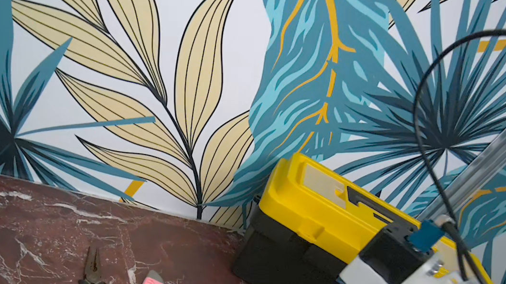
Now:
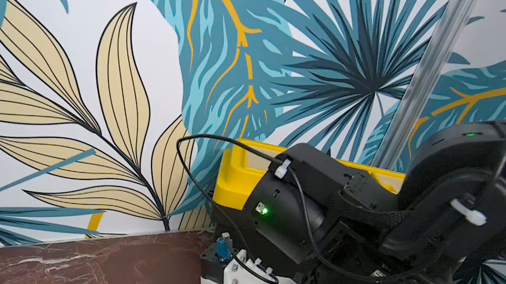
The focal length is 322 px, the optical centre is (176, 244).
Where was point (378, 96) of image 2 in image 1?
[447, 154]
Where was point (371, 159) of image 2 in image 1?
[417, 214]
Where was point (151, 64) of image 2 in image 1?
[236, 50]
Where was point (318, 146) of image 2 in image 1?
[370, 184]
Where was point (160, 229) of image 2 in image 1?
[192, 216]
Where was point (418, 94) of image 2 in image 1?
[488, 165]
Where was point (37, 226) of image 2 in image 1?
[78, 174]
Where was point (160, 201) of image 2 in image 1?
[201, 188]
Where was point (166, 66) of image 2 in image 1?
[250, 57]
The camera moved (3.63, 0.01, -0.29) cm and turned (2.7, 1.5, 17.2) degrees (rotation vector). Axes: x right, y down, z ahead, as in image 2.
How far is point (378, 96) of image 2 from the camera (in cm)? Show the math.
In image 1: (447, 154)
Lens distortion: small, but non-square pixels can throw off triangulation
Depth ≈ 69.4 cm
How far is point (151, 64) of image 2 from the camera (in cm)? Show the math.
In image 1: (236, 50)
Lens distortion: small, but non-square pixels can throw off triangulation
Depth ≈ 49.6 cm
